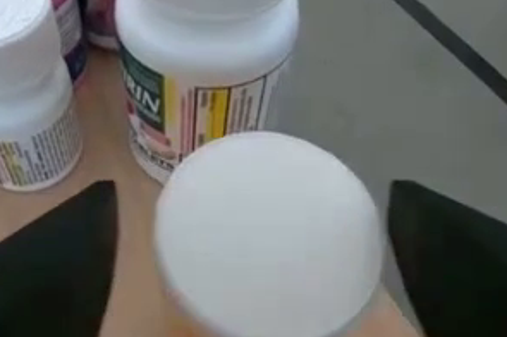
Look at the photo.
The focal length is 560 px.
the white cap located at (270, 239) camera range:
4.2 in
